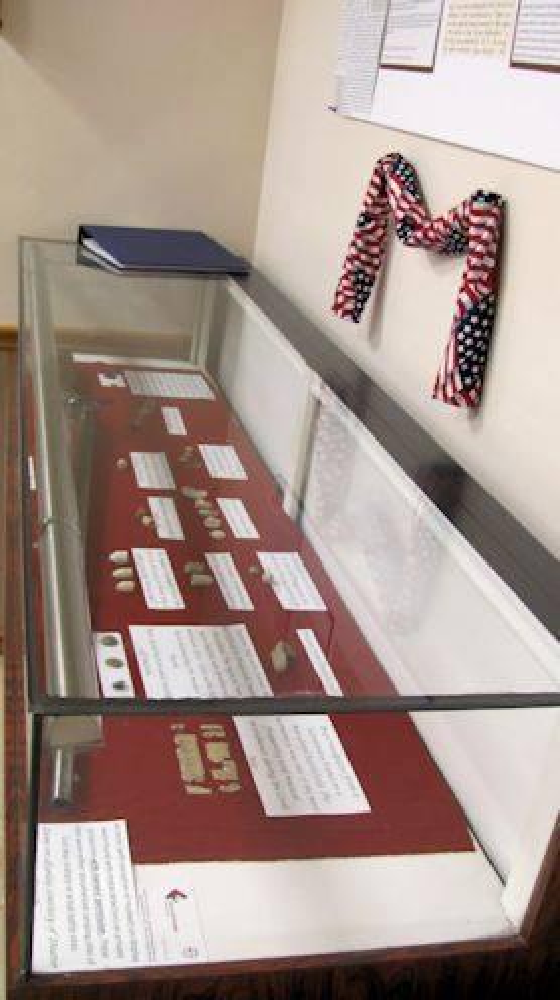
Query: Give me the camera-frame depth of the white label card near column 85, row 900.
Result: Around 1.65 m.
